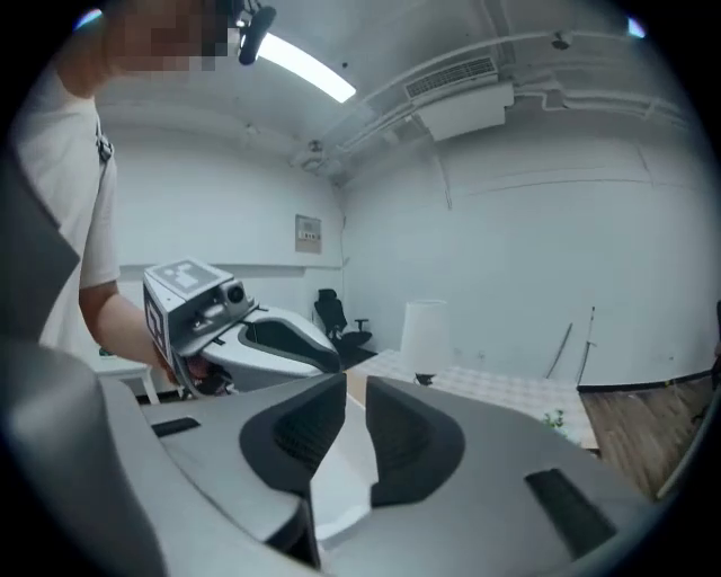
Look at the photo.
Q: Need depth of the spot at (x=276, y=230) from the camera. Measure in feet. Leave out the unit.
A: 6.6
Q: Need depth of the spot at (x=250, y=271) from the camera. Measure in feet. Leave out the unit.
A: 6.0
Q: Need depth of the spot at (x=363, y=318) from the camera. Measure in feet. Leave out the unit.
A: 8.6
